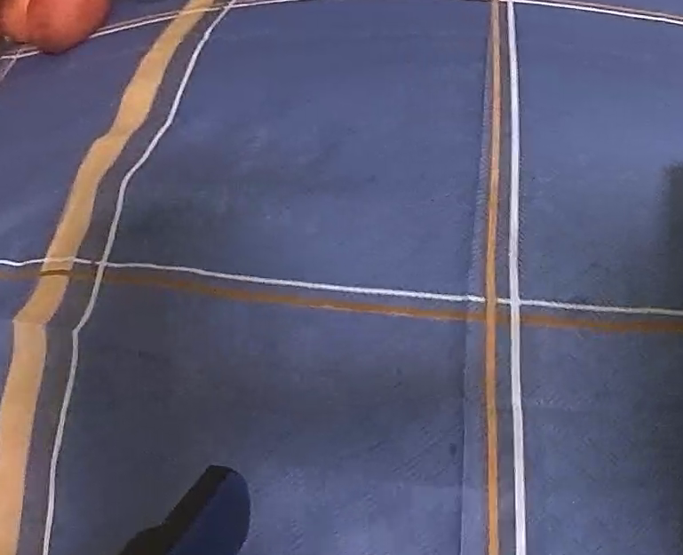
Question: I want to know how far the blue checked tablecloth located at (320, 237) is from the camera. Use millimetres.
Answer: Approx. 245 millimetres.

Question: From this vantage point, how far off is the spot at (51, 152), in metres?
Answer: Approx. 0.321 metres.

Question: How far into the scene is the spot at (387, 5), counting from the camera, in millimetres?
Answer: Approx. 331 millimetres.

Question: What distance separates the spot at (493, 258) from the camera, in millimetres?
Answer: Approx. 224 millimetres.

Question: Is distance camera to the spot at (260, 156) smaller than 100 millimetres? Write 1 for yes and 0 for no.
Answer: 0

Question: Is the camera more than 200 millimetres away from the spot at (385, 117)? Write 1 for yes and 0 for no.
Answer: 1

